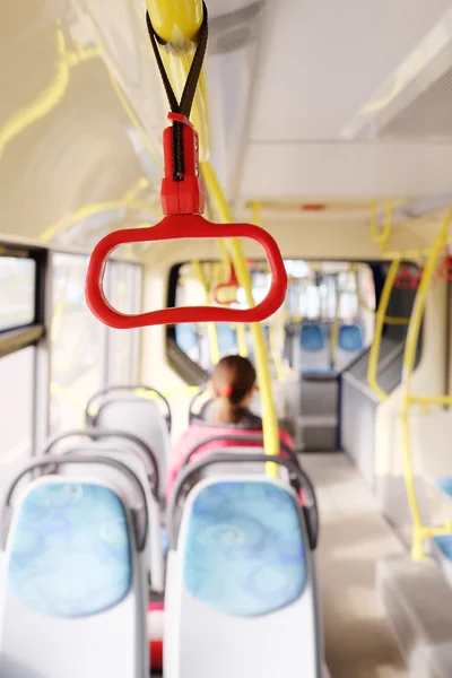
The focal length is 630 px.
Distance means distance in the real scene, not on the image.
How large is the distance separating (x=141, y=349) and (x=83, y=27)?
4560 millimetres

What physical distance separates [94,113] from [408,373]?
105 inches

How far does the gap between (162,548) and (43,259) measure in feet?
5.22

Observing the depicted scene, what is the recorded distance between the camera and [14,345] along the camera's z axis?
2.54 metres

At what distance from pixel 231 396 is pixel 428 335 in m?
3.28

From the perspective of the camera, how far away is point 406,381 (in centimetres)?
404

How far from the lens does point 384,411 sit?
5453 millimetres

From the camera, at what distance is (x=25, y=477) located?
11.2ft

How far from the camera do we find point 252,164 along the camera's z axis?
322cm

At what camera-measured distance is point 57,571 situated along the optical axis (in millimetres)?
1976

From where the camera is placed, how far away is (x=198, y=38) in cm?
103

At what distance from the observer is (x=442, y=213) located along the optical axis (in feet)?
15.8

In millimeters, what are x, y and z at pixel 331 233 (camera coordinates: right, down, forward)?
(958, -958, 5746)

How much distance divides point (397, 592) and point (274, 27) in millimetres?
2997

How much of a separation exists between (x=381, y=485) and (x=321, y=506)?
0.54m

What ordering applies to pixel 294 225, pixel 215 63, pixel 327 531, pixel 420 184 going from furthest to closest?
1. pixel 294 225
2. pixel 327 531
3. pixel 420 184
4. pixel 215 63

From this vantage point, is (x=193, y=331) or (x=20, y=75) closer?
(x=20, y=75)

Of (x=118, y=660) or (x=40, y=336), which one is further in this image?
(x=40, y=336)

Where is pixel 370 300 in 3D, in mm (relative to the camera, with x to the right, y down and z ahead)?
(2123, -574, 9336)

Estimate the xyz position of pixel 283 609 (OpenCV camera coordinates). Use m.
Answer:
(0.18, 0.84, 1.97)

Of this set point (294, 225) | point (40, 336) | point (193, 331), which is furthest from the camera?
point (193, 331)

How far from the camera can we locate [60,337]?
4078 mm
